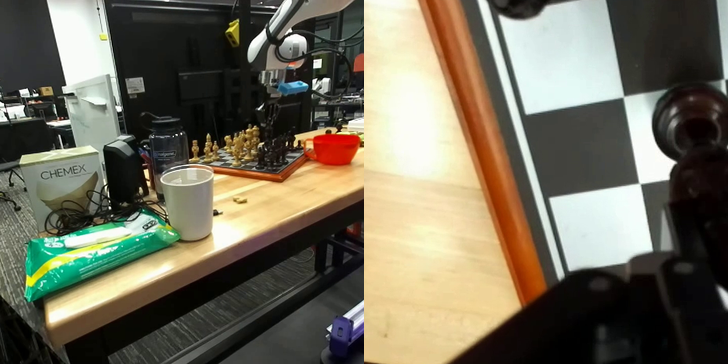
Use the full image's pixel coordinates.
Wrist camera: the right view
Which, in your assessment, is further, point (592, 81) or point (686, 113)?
point (592, 81)

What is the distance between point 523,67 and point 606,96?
34 millimetres

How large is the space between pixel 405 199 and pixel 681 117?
0.146 meters

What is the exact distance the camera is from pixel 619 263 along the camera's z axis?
261mm

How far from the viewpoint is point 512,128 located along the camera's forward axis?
23.6 cm

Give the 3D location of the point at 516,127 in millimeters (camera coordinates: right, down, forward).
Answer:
(-11, -22, 235)

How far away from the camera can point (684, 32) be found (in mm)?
208

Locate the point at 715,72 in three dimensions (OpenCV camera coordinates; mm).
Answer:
(65, -42, 213)

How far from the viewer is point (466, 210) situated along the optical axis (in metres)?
0.282

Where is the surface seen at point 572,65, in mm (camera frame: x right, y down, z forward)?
(11, -44, 220)

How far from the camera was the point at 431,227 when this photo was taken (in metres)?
0.290

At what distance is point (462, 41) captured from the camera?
228 millimetres

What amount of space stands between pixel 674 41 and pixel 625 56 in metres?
0.019

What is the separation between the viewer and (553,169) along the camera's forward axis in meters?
0.242

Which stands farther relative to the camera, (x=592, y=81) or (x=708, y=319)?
(x=592, y=81)

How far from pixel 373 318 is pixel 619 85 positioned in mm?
194

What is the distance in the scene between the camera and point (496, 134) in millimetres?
244

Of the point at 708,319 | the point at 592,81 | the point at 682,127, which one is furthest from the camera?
the point at 592,81

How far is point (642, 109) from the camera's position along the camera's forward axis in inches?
8.82

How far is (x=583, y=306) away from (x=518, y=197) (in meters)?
0.148

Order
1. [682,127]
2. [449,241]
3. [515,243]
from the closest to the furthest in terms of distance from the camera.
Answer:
[682,127]
[515,243]
[449,241]

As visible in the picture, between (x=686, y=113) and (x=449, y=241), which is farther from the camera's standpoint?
(x=449, y=241)

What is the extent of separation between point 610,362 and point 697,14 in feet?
0.449
